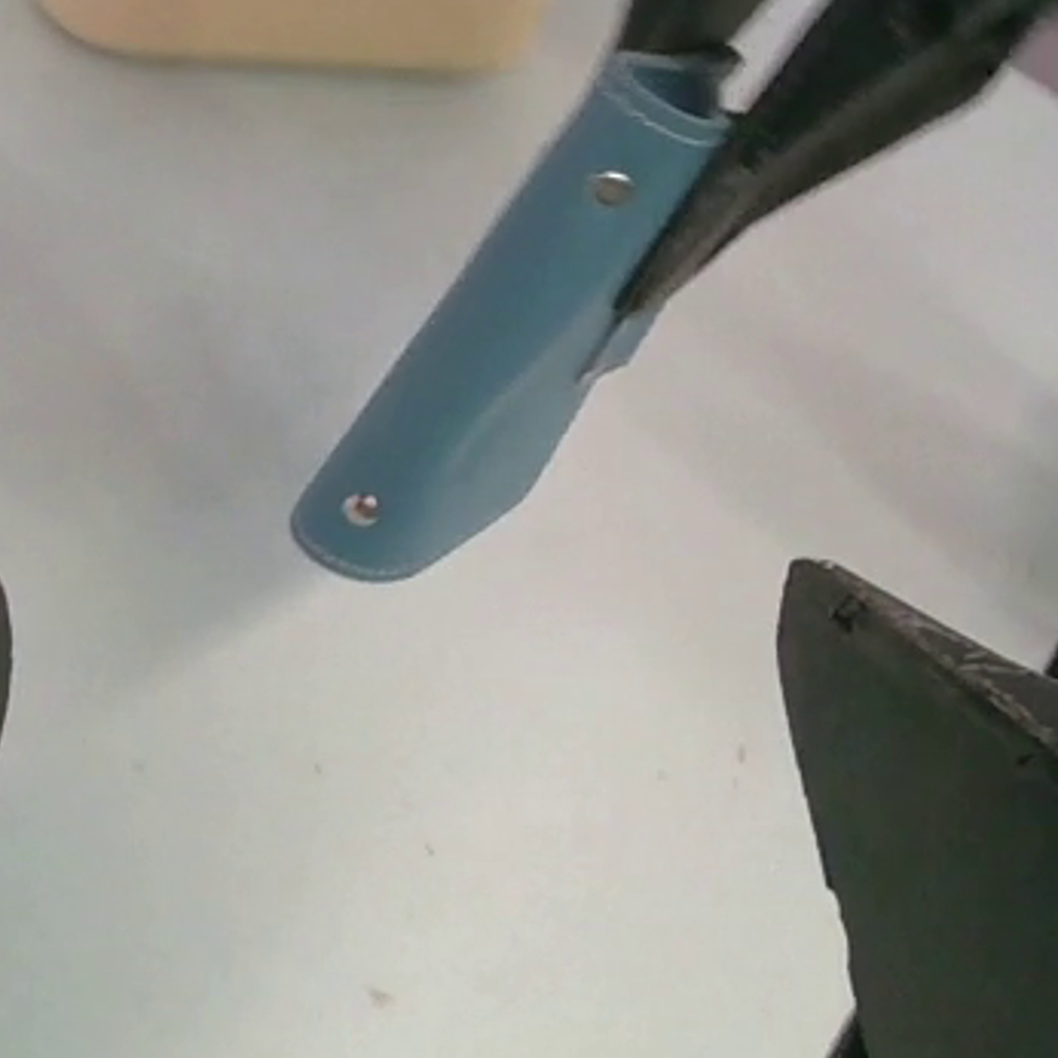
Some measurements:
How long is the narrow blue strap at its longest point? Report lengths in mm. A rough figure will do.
111 millimetres.
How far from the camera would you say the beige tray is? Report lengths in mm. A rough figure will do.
441 millimetres.
